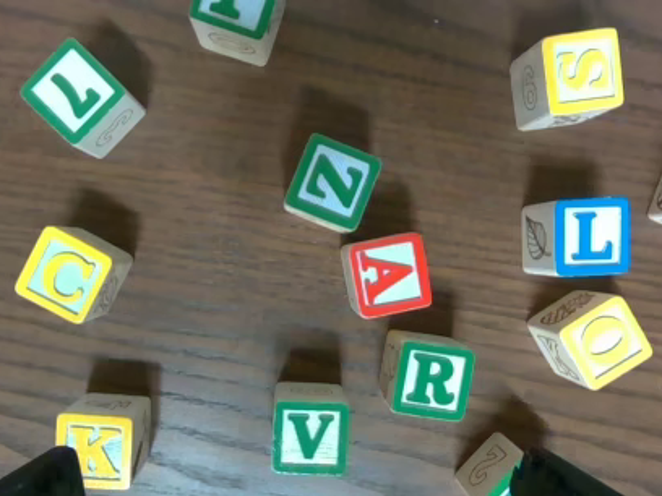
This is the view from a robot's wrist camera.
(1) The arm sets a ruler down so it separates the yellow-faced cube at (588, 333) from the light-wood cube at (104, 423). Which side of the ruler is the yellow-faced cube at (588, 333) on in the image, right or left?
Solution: right
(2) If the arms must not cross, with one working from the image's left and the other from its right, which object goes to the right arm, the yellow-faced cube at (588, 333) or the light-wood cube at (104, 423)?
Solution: the yellow-faced cube
